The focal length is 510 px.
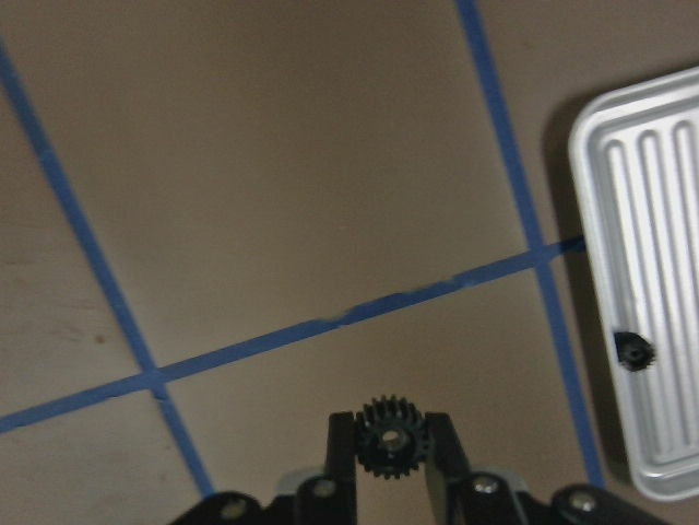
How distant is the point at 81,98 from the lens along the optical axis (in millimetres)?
265

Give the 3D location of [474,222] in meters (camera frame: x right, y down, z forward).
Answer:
(0.070, -0.023, 0.290)

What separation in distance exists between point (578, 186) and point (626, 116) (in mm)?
46

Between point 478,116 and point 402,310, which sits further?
point 402,310

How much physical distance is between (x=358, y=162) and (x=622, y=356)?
192 millimetres

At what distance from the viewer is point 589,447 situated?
0.328m

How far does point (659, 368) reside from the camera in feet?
1.030

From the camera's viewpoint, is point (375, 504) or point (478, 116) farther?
point (478, 116)

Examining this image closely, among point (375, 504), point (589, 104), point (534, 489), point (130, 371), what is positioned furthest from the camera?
point (534, 489)

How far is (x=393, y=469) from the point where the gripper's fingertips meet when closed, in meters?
0.028

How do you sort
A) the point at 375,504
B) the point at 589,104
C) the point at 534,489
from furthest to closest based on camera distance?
the point at 534,489 → the point at 589,104 → the point at 375,504

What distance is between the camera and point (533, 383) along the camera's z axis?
31.5 centimetres

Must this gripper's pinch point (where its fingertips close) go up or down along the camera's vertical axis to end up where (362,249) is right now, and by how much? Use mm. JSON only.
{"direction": "up", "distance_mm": 65}

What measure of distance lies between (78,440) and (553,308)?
300 mm

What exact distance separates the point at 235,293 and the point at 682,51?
0.280 m

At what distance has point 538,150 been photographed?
0.282 meters

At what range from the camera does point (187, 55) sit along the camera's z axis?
0.262 metres

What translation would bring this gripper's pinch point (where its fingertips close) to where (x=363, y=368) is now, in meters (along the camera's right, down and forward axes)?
(-0.005, 0.006, 0.148)

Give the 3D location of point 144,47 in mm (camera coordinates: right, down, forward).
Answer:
(-106, -110, 260)

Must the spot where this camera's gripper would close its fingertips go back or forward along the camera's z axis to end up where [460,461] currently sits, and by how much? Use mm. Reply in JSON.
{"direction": "back", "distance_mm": 38}

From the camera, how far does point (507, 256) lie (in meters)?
0.296

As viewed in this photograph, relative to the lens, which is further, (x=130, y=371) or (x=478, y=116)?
(x=130, y=371)

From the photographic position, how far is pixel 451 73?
27.0cm

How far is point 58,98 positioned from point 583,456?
0.376 m

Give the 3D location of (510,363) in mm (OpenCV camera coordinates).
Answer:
(97, 62, 311)

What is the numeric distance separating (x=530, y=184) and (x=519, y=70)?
61mm

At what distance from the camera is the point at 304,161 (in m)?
0.278
